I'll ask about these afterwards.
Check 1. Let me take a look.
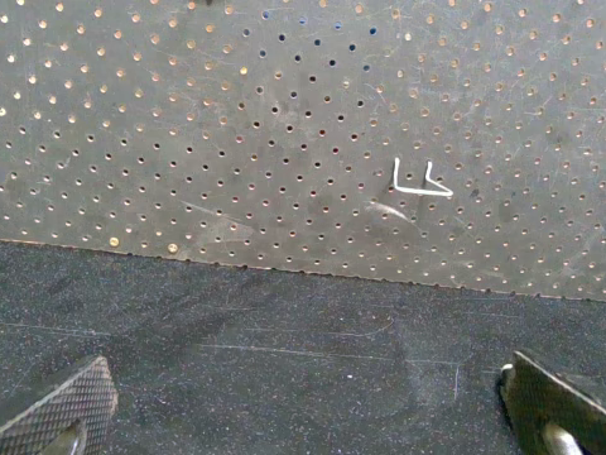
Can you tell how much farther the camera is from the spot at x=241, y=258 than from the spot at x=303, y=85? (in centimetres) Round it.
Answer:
~7 centimetres.
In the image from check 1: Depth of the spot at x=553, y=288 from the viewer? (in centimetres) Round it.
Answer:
~39 centimetres.
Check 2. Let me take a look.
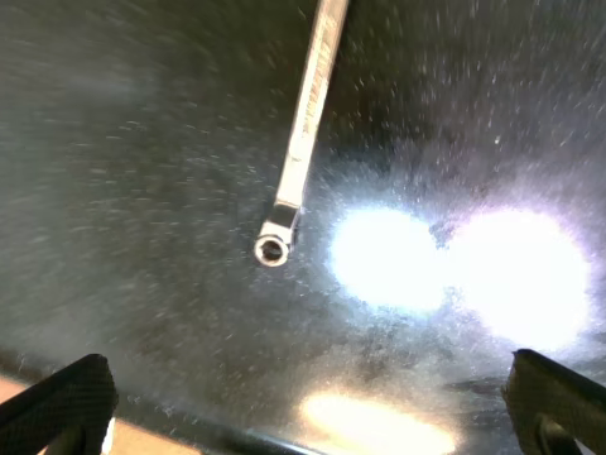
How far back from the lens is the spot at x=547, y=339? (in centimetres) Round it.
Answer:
~22 centimetres.
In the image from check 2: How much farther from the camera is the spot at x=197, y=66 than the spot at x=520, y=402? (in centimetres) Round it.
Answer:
~13 centimetres.
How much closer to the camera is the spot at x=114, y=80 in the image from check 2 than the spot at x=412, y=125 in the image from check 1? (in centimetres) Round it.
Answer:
10 centimetres.
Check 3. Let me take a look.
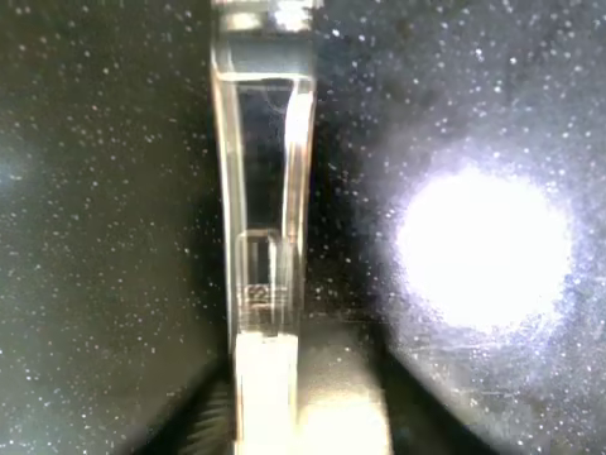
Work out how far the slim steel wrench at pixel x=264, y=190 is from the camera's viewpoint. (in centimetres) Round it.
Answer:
~8 centimetres.
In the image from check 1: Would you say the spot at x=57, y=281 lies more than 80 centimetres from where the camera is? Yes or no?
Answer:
No.
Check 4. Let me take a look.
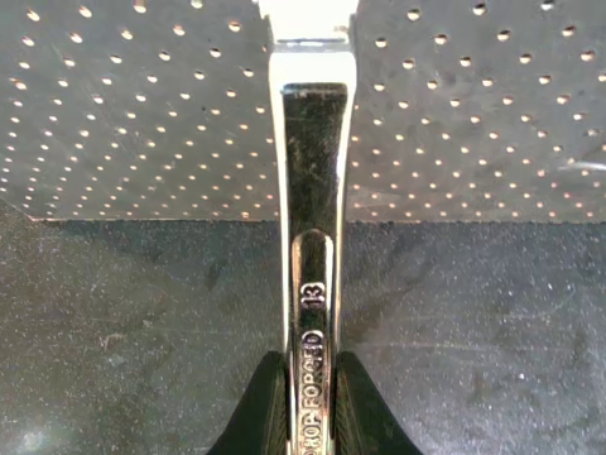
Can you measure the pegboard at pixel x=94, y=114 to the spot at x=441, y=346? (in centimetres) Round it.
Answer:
~27 centimetres.
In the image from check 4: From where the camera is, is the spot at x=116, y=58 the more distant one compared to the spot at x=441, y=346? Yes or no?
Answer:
No.
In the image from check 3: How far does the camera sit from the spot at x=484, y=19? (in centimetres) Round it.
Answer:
~8 centimetres.
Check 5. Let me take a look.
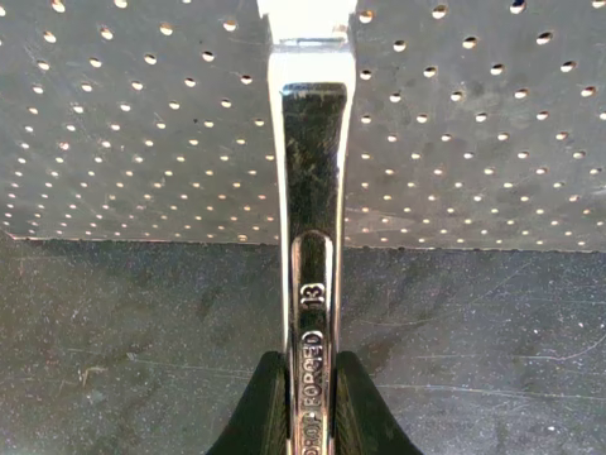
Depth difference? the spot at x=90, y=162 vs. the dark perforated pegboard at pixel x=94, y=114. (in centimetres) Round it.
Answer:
~4 centimetres.
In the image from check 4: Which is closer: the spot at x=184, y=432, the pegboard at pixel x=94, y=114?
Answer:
The pegboard at pixel x=94, y=114.
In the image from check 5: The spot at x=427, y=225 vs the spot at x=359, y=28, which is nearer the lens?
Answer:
The spot at x=359, y=28.
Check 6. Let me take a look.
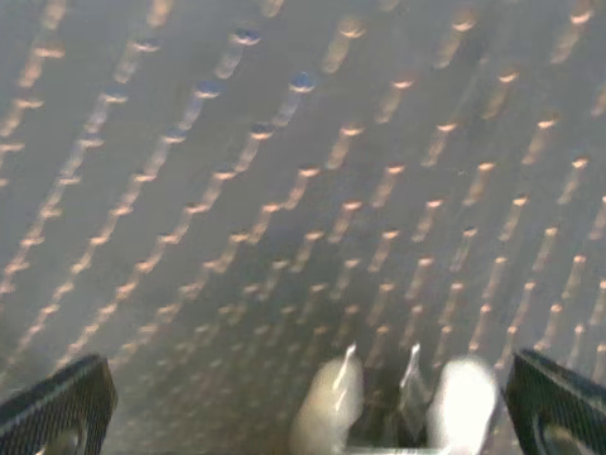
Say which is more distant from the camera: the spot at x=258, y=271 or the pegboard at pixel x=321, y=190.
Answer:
The spot at x=258, y=271.
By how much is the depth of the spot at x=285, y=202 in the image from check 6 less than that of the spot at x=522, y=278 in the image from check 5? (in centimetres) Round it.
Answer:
15 centimetres.
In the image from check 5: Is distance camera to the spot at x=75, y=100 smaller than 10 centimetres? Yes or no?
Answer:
No.
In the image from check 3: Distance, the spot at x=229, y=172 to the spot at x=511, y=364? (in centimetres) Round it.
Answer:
~8 centimetres.
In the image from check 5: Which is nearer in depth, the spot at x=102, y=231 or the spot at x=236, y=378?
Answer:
The spot at x=236, y=378.
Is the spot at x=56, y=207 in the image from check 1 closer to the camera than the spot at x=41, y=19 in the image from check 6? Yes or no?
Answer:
No.
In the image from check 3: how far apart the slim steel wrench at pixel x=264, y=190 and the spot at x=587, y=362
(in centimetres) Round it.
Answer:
~9 centimetres.
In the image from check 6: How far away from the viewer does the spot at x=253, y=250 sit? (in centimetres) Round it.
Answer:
~15 centimetres.
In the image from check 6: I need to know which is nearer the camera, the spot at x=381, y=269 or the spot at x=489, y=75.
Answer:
The spot at x=489, y=75.
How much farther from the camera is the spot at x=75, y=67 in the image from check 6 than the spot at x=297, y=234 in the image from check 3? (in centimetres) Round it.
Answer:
2 centimetres.
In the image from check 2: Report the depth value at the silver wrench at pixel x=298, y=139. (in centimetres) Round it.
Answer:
~21 centimetres.
